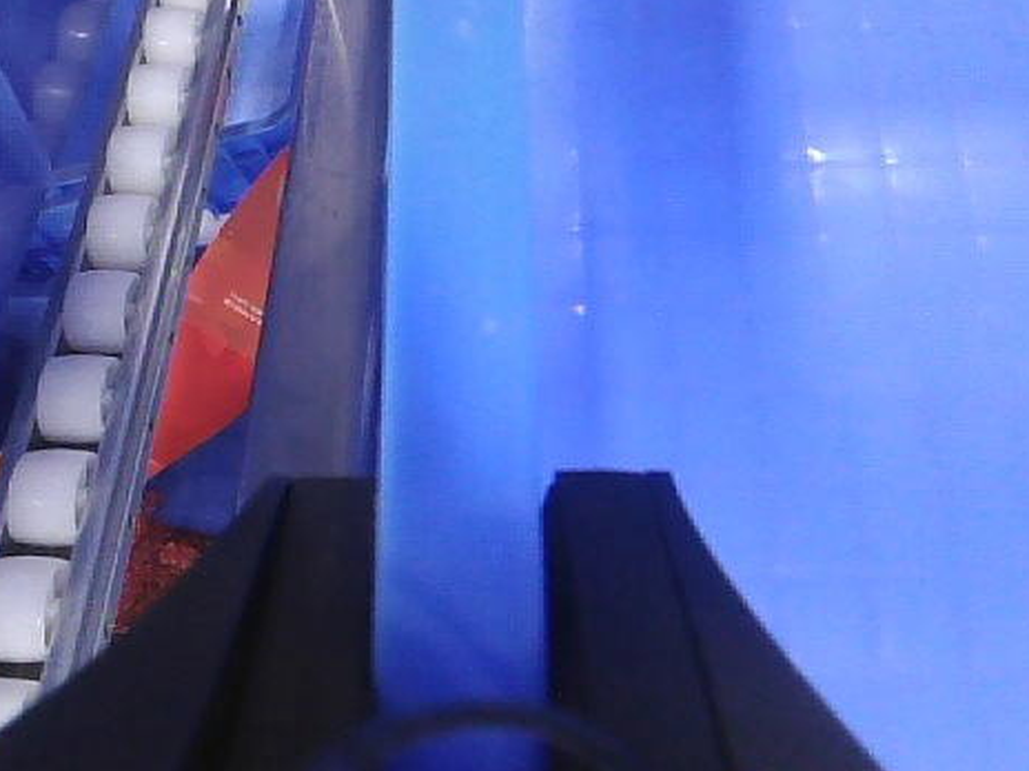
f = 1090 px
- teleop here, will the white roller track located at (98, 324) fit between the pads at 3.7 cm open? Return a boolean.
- true
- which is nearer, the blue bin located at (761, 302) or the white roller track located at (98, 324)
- the blue bin
